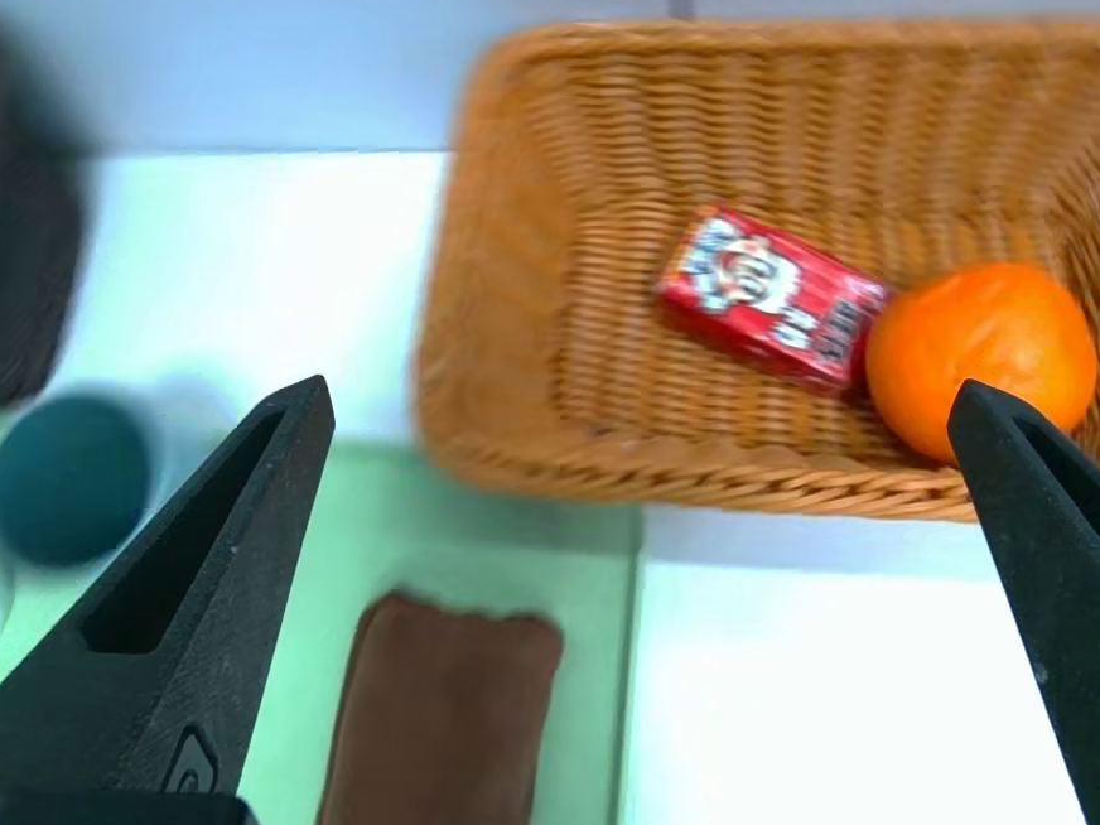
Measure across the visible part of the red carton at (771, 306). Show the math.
Actual span ≈ 5.4 cm
Edges: (748, 355), (802, 241)
Span in the image = √((802 − 748)² + (355 − 241)²) = 126 px
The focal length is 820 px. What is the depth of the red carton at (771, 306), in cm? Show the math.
Distance from the camera = focal length × actual span / span in the image = 820 × 5.4 / 126 = 35.1 cm
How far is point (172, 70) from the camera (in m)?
0.394
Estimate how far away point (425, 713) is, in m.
0.292
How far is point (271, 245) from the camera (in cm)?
43.3
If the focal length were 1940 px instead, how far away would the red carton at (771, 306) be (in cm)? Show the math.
Distance from the camera = focal length × actual span / span in the image = 1940 × 5.4 / 126 = 83.1 cm
